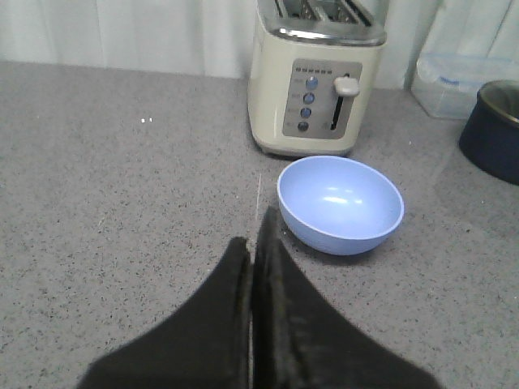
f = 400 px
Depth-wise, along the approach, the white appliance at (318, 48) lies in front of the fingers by 14.6 inches.
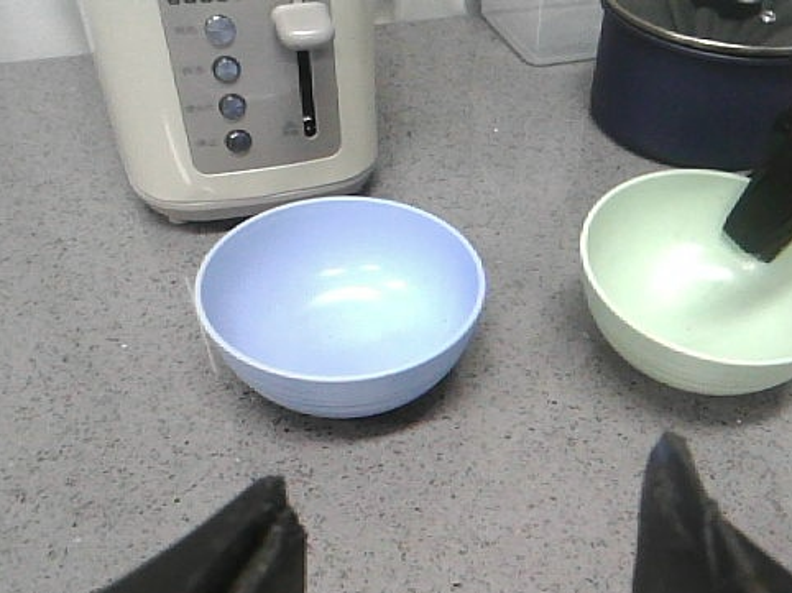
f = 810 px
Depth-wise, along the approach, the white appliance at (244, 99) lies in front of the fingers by 14.1 inches.
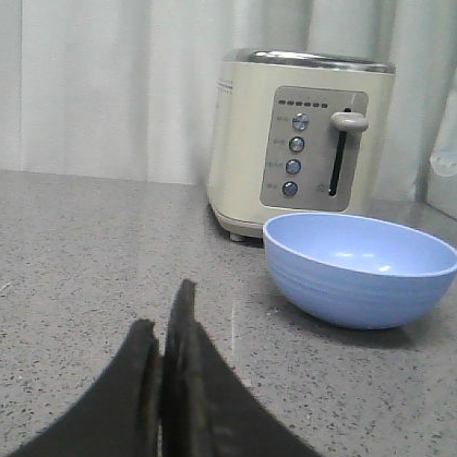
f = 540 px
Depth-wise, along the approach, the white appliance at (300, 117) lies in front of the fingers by 15.1 inches.
